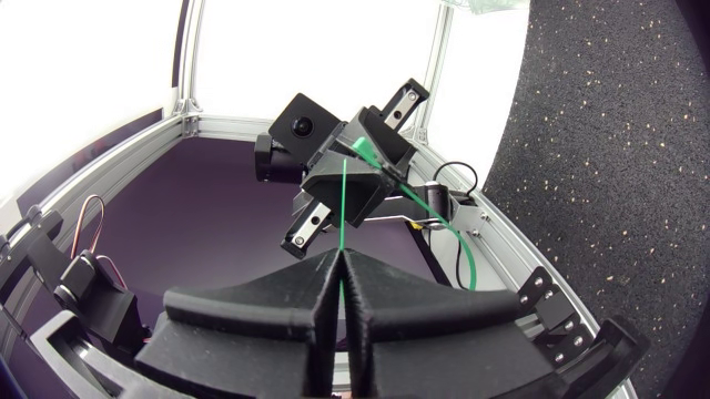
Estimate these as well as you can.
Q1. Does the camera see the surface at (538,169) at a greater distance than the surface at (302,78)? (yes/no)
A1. no

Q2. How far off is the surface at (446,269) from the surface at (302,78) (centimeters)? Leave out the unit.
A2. 66.5

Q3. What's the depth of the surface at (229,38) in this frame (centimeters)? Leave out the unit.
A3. 59.6

